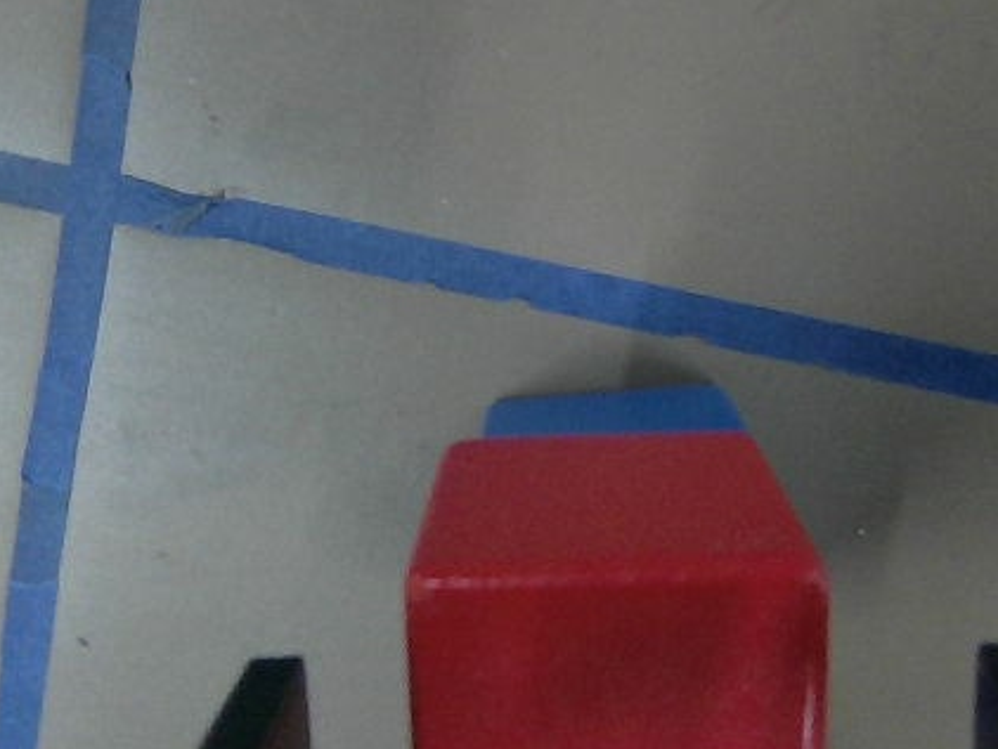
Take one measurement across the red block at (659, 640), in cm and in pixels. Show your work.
Physical span ≈ 4.9 cm
Opposite edges: (410, 640), (824, 640)
Span in pixels = 824 - 410 = 414 px
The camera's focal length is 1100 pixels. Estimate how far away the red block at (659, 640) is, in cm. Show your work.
Depth = focal length · physical span / span in pixels = 1100 · 4.9 / 414 = 13.0 cm
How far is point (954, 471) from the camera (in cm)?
22.5
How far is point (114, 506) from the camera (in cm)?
22.7
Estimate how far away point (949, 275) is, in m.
0.22
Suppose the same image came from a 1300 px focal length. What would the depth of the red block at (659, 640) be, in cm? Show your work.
Depth = focal length · physical span / span in pixels = 1300 · 4.9 / 414 = 15.4 cm
